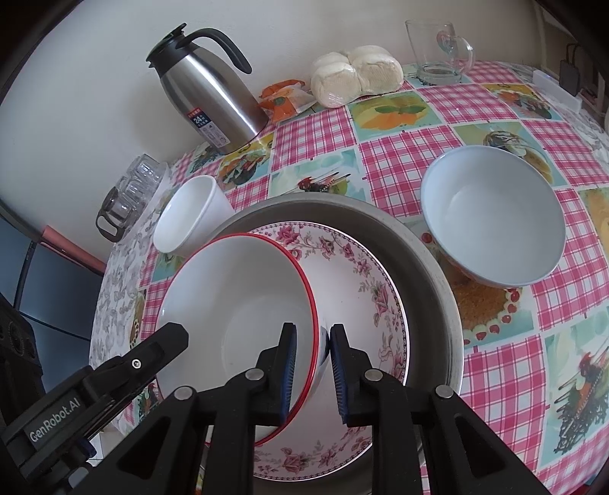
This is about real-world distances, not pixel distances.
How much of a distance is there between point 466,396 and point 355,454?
0.301ft

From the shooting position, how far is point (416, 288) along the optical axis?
0.118 meters

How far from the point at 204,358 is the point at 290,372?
0.090 metres

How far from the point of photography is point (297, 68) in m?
0.362

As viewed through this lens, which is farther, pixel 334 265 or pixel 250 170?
pixel 250 170

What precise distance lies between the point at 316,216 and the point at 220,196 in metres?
0.144

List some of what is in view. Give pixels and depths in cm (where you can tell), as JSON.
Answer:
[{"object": "pale blue bowl", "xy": [491, 217], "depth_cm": 13.7}, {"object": "floral plate", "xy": [365, 274], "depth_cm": 14.1}, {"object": "glass mug", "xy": [441, 49]}, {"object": "tray", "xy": [430, 259], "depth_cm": 11.6}]

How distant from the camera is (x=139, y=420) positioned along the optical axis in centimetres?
22.8

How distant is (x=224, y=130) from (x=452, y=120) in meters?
0.362

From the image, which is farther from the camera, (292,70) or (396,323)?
(292,70)

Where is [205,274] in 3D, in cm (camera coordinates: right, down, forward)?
(-6.7, 0.4, 14.2)

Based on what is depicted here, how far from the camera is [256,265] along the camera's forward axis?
13.9 cm

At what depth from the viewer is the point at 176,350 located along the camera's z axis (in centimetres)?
11.3

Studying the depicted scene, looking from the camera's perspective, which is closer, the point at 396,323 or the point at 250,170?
the point at 396,323

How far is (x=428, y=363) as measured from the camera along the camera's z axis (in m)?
0.100

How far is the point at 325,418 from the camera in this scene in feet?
0.408

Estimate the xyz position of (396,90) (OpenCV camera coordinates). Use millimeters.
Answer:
(138, -281, 270)

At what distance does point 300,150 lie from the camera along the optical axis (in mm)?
294
